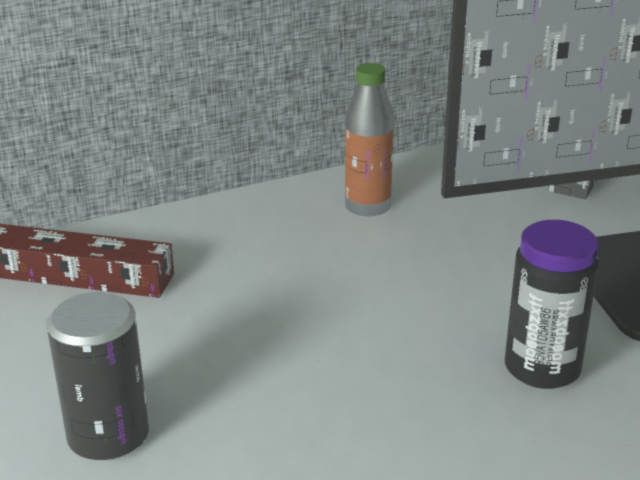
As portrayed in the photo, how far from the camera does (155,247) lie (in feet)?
3.391

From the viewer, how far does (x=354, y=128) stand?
1.105 m

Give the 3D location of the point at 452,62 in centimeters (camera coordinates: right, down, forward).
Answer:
(10.7, -14.3, 85.7)

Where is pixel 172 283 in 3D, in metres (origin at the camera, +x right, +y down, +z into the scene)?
(-0.145, 0.043, 1.047)

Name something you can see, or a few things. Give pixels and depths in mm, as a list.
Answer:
- jar (551, 303): 855 mm
- can (99, 375): 787 mm

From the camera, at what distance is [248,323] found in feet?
3.249

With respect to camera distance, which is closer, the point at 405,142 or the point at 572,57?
the point at 572,57

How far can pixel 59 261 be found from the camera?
3.372 ft

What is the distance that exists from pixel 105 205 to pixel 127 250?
43.1 cm

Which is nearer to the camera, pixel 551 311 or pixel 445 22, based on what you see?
pixel 551 311

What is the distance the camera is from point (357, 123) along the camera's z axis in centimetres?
110.0

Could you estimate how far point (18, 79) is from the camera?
4.290 feet

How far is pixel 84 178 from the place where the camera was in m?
1.410

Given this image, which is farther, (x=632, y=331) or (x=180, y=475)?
(x=632, y=331)

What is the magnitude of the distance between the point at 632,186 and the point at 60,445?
703 millimetres

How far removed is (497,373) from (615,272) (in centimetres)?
19.6

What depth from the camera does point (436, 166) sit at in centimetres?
125.1

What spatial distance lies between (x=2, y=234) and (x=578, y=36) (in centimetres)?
58.2
